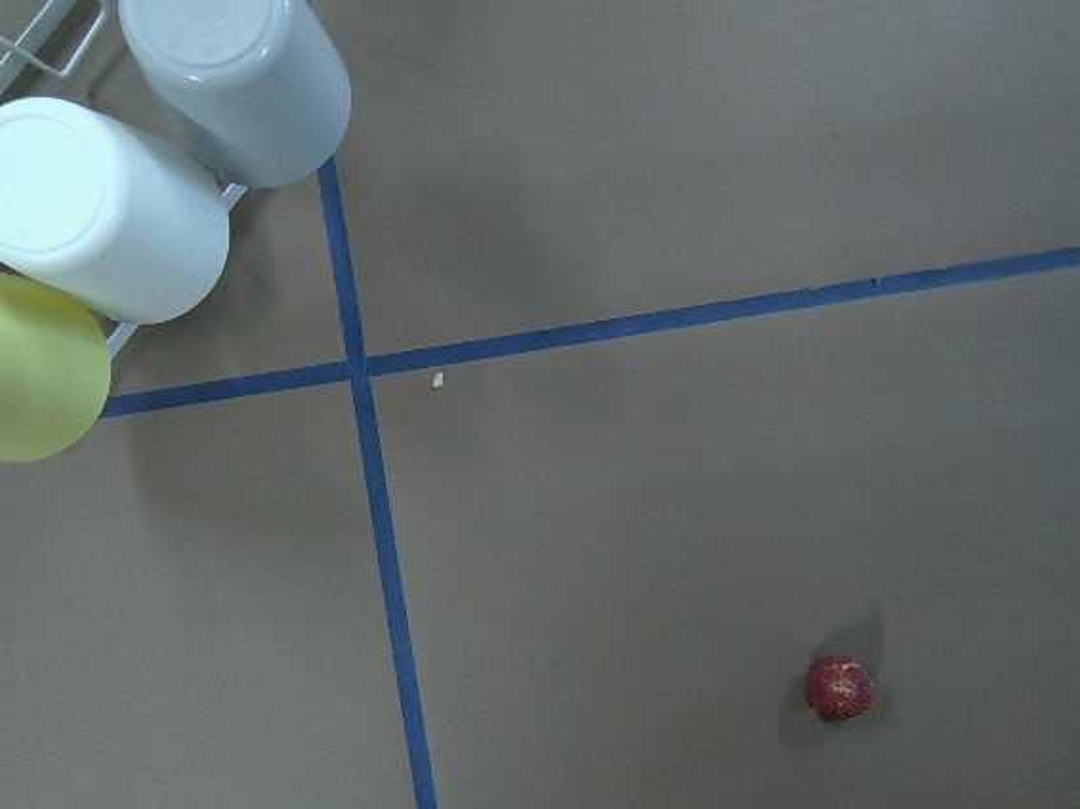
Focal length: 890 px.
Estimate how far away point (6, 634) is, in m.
0.435
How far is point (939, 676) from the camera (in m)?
0.444
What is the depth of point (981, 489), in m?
0.447
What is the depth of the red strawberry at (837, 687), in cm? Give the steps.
Actual span ~ 3.0 cm
Endpoints: (806, 687), (872, 687)
Span in pixels = 872 - 806 = 66 px
Depth = focal length * actual span / span in pixels = 890 * 3.0 / 66 = 40.5 cm
